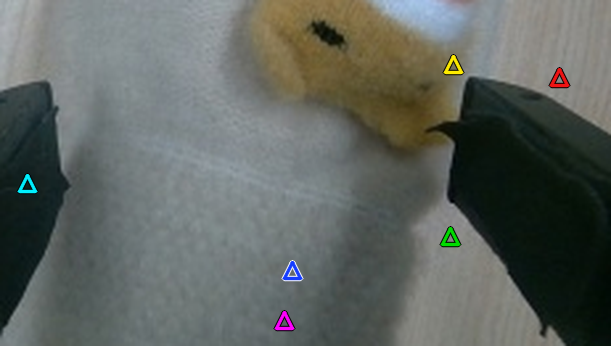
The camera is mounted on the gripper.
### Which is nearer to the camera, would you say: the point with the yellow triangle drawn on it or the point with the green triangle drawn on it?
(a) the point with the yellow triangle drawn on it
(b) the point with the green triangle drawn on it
a

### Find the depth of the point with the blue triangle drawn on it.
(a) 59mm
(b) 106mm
b

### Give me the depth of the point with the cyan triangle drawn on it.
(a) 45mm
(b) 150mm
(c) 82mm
c

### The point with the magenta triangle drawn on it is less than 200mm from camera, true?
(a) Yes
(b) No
a

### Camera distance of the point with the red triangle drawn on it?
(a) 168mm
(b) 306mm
a

